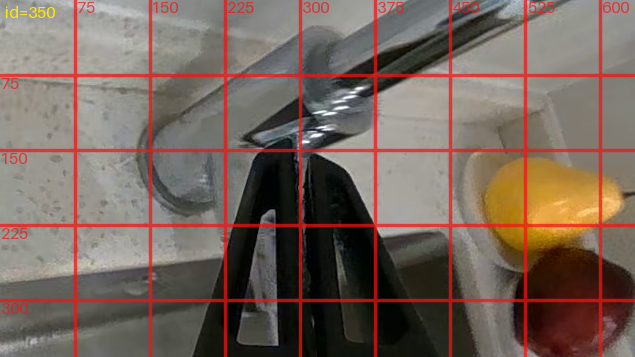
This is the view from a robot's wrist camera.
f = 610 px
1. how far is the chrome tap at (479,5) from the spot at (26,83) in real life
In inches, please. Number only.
7.8
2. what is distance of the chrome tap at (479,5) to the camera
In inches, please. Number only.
8.0
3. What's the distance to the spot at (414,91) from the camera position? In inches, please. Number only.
16.7
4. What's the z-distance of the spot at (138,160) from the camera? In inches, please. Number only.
12.0
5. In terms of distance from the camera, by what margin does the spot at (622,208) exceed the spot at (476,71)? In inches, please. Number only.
3.4
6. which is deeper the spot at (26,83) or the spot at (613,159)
spot at (613,159)
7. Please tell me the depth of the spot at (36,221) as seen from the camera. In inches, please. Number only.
10.1
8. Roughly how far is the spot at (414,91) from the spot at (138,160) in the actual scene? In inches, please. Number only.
8.0
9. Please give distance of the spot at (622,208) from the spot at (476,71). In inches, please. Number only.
7.7
